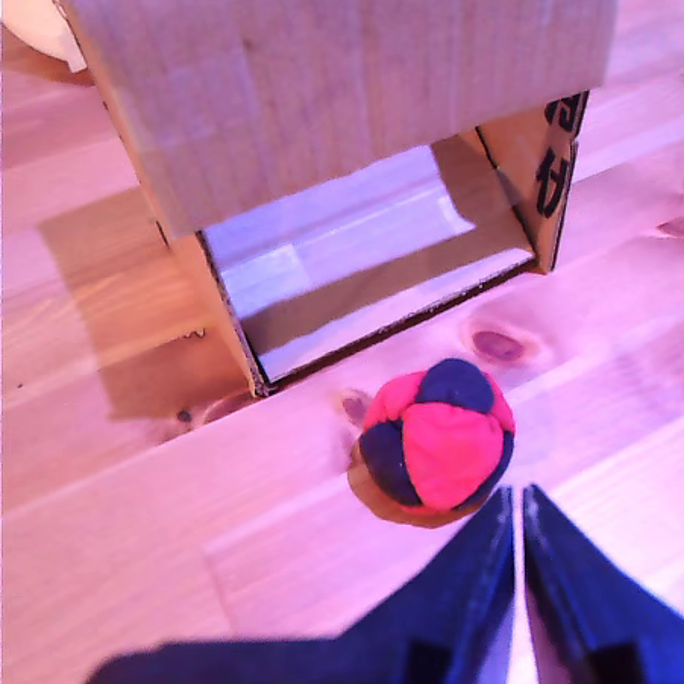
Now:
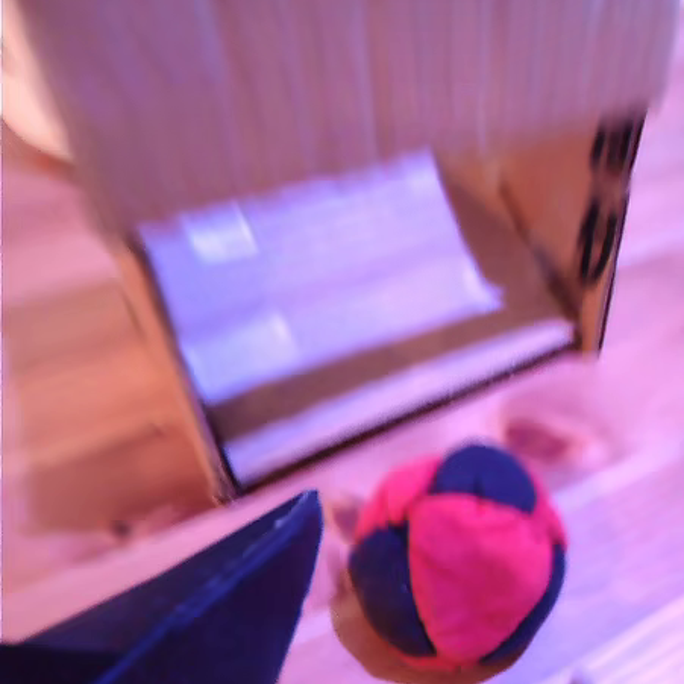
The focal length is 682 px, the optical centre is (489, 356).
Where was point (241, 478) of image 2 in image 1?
[272, 379]
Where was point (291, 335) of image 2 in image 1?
[300, 259]
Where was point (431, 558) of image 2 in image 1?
[419, 445]
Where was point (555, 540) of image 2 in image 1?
[506, 430]
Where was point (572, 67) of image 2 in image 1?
[526, 70]
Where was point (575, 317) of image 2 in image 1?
[533, 242]
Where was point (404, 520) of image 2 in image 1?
[399, 420]
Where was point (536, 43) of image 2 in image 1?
[496, 57]
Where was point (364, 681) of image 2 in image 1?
[374, 521]
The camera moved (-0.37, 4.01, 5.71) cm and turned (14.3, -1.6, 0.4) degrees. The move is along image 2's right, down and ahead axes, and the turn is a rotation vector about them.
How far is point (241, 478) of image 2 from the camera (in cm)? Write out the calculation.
Same point in image 1: (272, 379)
Lens distortion: small
Without the rotation = (272, 379) rotated by (-14.3, 1.6, -0.4) degrees = (285, 555)
Disparity in y = 555 - 478 = 77 px
Pixels from centre = 555 - 356 = 199 px
Depth = (focal length · move down - pixels from centre · move ahead) / disparity = (682 · 4.01 - 199 · 5.71) / 77 = (2734.82 - 1136.29) / 77 = 1598.53 / 77 = 20.8 cm
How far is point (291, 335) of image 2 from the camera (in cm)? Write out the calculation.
Same point in image 1: (300, 259)
Lens distortion: small
Without the rotation = (300, 259) rotated by (-14.3, 1.6, -0.4) degrees = (321, 431)
Disparity in y = 431 - 335 = 96 px
Pixels from centre = 431 - 356 = 75 px
Depth = (focal length · move down - pixels from centre · move ahead) / disparity = (682 · 4.01 - 75 · 5.71) / 96 = (2734.82 - 428.25) / 96 = 2306.57 / 96 = 24.0 cm
